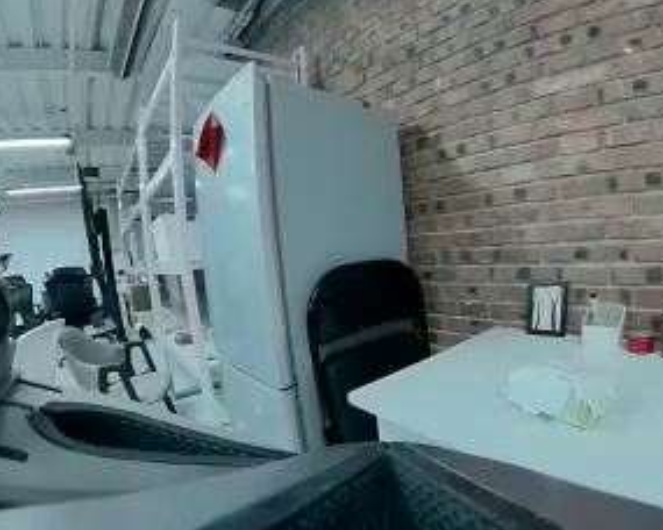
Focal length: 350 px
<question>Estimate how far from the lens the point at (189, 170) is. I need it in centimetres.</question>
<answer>158.9</answer>
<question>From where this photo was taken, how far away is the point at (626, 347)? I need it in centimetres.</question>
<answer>61.5</answer>
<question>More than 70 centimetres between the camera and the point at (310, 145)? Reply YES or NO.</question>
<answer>YES</answer>
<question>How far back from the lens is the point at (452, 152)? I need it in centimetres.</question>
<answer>108.6</answer>
